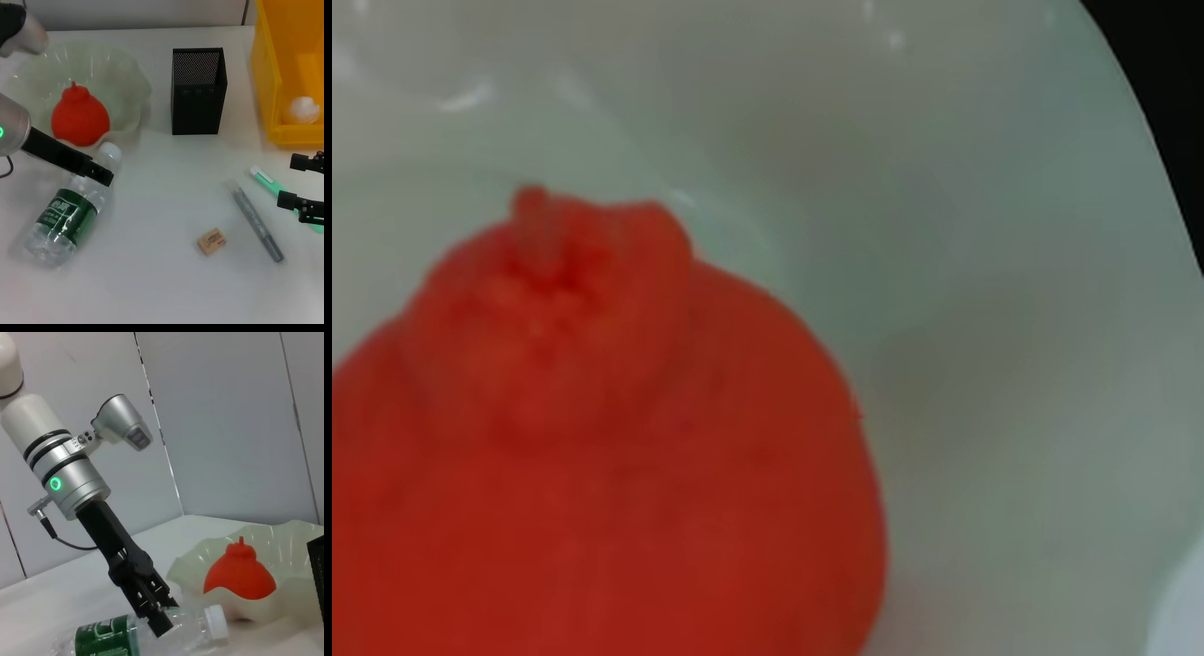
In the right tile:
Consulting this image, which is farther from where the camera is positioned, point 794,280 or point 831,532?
point 794,280

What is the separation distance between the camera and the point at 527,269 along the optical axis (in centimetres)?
16.8

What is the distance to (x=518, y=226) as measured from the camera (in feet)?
0.552

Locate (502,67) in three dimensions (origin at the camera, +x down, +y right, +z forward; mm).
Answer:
(-47, -47, 263)

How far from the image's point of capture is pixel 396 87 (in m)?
0.258

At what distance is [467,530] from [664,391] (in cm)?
2.8

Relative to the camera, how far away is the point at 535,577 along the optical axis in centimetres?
16.7

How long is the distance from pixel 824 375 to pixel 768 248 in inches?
2.67

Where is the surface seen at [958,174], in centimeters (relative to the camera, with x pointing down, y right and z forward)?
(-2.6, 3.2, 24.2)

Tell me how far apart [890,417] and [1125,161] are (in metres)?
0.057

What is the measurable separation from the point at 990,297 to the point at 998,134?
2.7 centimetres

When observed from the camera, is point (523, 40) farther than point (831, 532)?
Yes

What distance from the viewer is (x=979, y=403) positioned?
0.227 m

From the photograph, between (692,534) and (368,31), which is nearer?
(692,534)

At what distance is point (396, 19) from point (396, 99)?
0.014m

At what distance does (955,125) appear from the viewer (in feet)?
0.793

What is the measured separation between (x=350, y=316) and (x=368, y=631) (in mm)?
79

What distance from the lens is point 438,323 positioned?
16.9 cm

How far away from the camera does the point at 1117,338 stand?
8.51 inches

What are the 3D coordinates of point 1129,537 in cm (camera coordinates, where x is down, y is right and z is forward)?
(2.9, 5.1, 19.7)

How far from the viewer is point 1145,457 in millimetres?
205
